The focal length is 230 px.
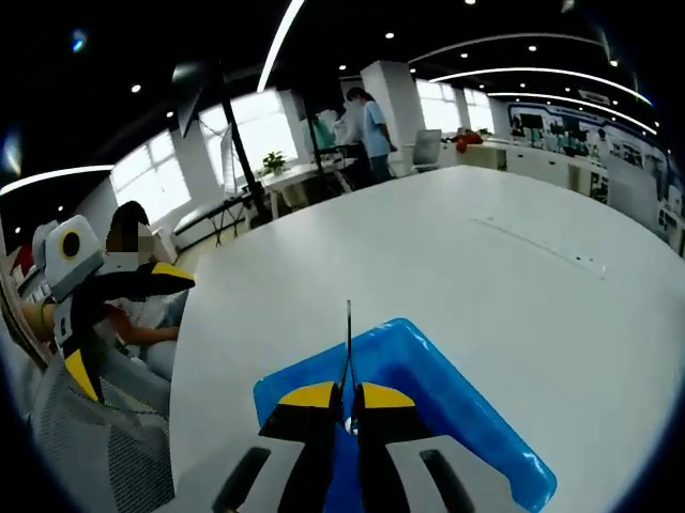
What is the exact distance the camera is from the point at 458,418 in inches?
4.37

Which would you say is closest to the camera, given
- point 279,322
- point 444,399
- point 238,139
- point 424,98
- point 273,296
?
point 444,399

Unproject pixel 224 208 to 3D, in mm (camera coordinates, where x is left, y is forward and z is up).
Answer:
(377, 614, 202)

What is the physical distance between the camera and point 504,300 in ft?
0.68

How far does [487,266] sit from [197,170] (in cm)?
437.1

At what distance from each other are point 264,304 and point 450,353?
244 millimetres

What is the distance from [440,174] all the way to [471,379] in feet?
2.65

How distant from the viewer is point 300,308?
0.916 feet

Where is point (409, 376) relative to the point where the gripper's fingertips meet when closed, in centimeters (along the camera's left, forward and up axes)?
(-4.7, 3.6, -2.0)

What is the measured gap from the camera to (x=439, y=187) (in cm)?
60.1

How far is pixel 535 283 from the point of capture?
0.21m

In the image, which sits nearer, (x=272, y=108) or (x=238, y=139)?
(x=238, y=139)

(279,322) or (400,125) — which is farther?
(400,125)

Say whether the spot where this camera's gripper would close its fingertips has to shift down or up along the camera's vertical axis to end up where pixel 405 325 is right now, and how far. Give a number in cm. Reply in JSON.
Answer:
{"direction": "up", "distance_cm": 2.5}

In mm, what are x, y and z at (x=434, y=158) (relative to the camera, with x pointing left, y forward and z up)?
(-781, 1695, 1012)

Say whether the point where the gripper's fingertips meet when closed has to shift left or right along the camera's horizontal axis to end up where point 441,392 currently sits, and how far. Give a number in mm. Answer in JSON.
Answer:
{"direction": "right", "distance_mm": 60}

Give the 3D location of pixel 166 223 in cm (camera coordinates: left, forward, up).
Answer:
(332.2, 316.4, 92.5)

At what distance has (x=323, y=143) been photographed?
1577 mm

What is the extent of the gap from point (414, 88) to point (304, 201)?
9.381 ft

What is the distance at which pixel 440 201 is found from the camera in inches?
19.74

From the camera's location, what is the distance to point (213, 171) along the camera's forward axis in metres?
3.21

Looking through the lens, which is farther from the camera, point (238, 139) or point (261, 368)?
point (238, 139)

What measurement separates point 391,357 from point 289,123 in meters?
4.41

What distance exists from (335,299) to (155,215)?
179.80 inches

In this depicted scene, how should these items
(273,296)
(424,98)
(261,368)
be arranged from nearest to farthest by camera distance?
(261,368) → (273,296) → (424,98)

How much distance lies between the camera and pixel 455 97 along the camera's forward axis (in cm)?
380.2

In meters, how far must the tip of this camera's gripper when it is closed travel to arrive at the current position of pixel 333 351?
0.03
